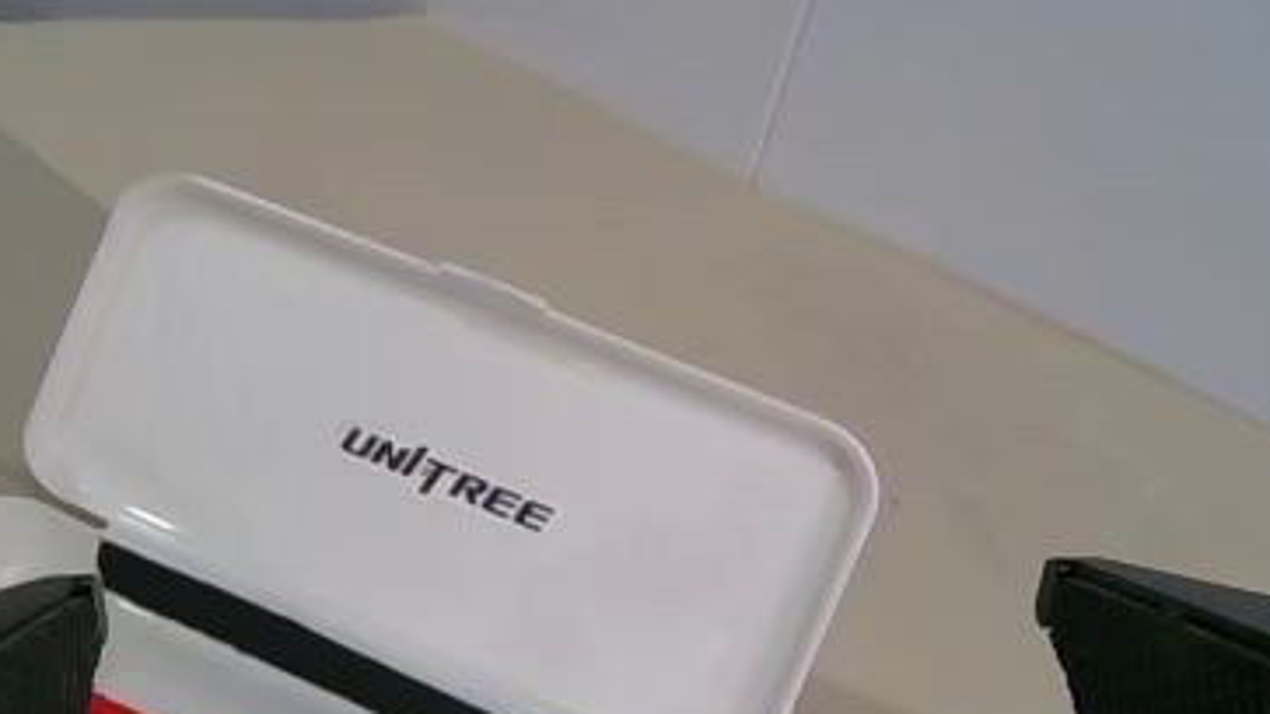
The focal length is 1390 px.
Set the gripper width for the lid seen at <572, 530>: how wide is it in cm? Digits only.

8.3

From the camera, how far is the lid seen at <572, 530> in cm? Digits only.

29.3

